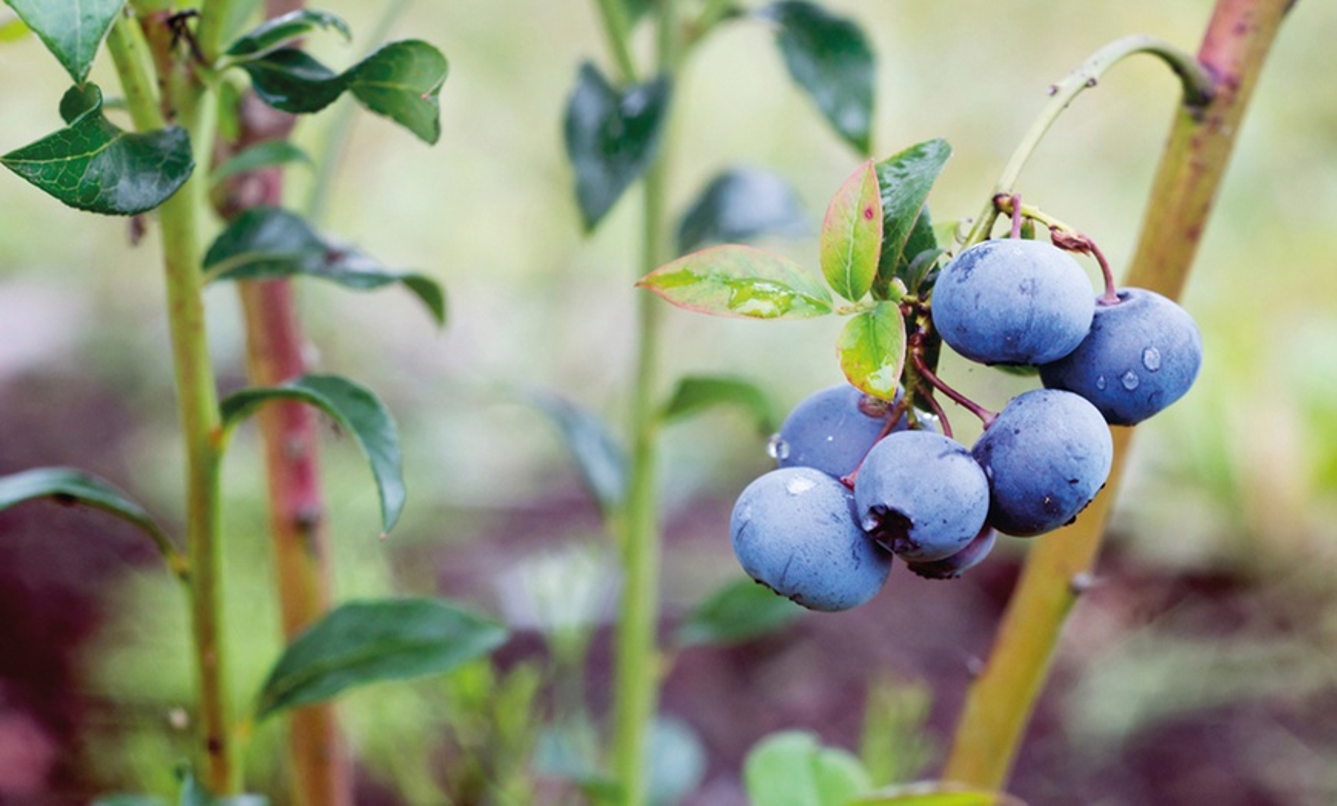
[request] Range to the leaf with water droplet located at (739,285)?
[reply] Its depth is about 15.4 centimeters.
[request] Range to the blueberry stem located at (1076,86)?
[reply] Its depth is about 15.6 centimeters.
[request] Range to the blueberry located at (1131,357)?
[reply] Its depth is about 15.5 centimeters.
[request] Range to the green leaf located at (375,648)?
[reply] Its depth is about 22.2 centimeters.
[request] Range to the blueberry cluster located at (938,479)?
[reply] Its depth is about 14.7 centimeters.
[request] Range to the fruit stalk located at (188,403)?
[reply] Its depth is about 20.1 centimeters.
